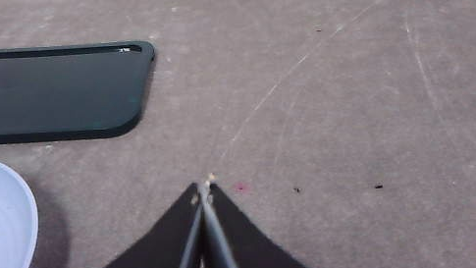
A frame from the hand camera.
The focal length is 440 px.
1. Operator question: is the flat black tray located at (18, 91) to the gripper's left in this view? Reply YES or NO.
YES
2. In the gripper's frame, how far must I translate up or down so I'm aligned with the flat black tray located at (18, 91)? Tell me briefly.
It's 6.3 cm down in the gripper's frame.
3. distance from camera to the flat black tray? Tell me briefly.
41.5 cm from the camera.
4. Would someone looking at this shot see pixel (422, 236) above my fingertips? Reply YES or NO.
NO.
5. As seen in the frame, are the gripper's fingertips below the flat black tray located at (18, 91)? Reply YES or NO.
YES.
